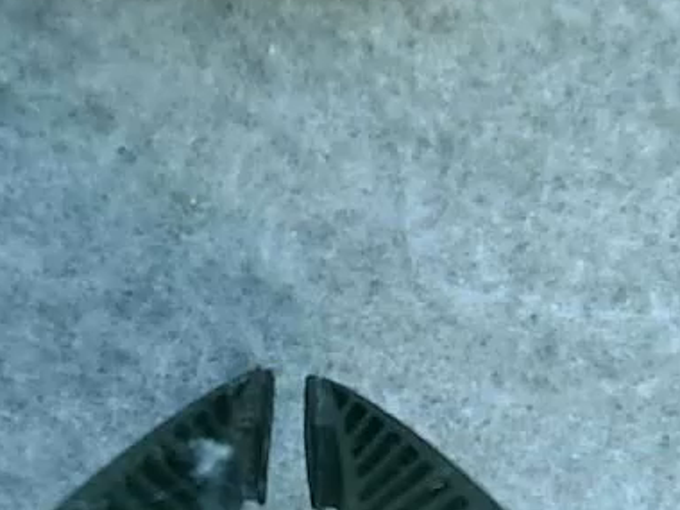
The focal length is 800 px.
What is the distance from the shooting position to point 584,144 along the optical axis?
0.466 ft

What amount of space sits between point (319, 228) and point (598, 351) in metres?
0.053

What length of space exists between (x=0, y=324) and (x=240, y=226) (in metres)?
0.041

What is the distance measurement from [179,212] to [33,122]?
2.8 cm

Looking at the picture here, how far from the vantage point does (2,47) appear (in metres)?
0.134

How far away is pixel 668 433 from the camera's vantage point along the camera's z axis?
0.140 meters

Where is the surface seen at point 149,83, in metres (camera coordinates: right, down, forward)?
(-0.032, -0.029, 0.135)

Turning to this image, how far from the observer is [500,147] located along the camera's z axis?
0.140 m

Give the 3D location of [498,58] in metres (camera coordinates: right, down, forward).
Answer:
(0.028, -0.035, 0.142)

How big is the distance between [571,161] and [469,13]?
32mm

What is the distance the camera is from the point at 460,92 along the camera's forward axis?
0.460 ft

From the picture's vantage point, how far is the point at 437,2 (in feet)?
0.463

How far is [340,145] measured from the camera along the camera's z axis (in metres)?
0.137

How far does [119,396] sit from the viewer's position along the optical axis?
5.13 inches

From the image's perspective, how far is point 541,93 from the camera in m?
0.142

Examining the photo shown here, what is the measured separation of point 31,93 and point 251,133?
0.036 m

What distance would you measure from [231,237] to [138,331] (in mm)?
21

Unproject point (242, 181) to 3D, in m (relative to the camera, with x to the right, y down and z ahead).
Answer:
(-0.016, -0.012, 0.135)
